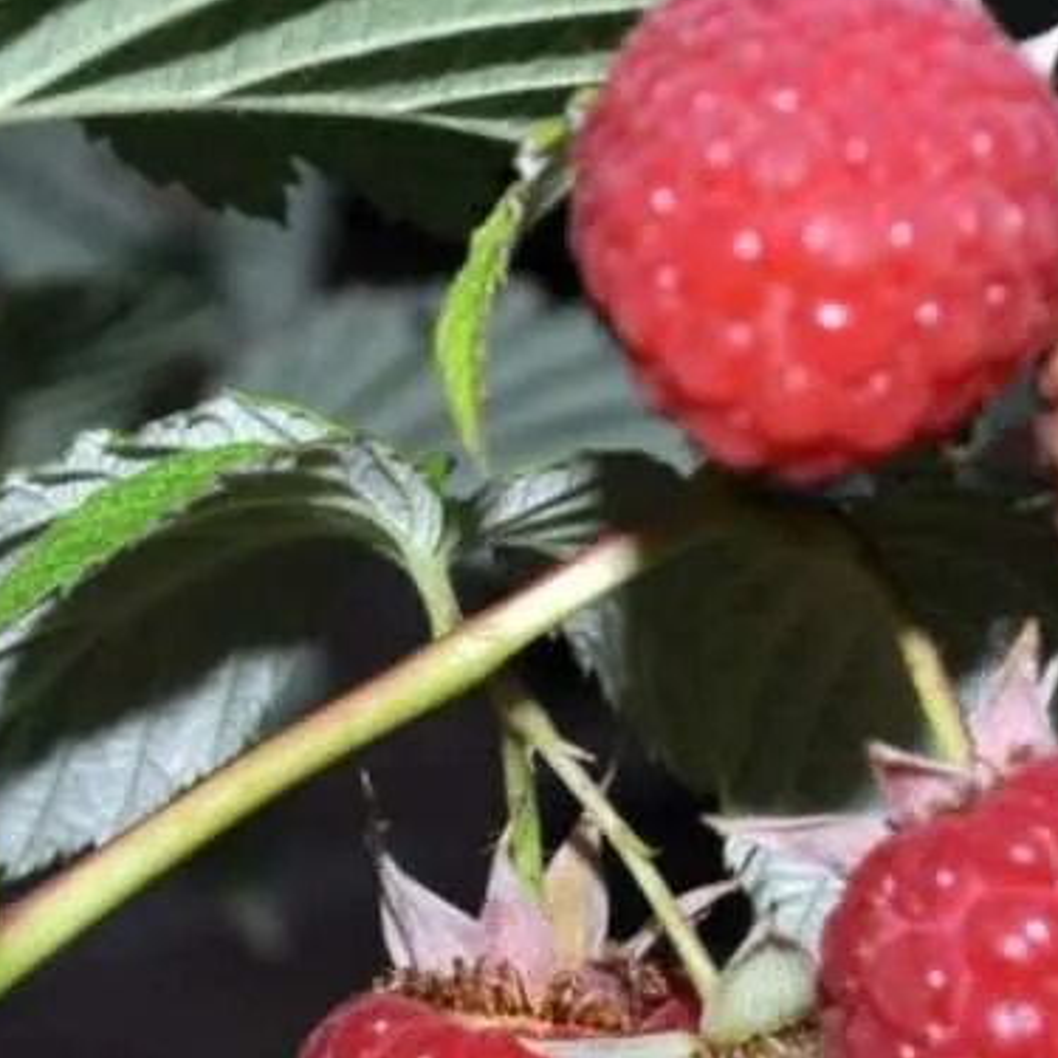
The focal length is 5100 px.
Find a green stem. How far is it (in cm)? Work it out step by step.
Pixel: (582, 791)
Edge pixels: (418, 576), (712, 988)
Span in the image = √((712 - 418)² + (988 - 576)²) = 506 px
Actual span ≈ 2.0 cm
Depth = focal length × actual span / span in the image = 5100 × 2.0 / 506 = 20.2 cm
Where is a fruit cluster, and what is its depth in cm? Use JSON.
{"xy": [1019, 878], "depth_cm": 18.6}
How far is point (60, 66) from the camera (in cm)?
20.8
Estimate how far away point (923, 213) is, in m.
0.18
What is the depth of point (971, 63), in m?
0.18
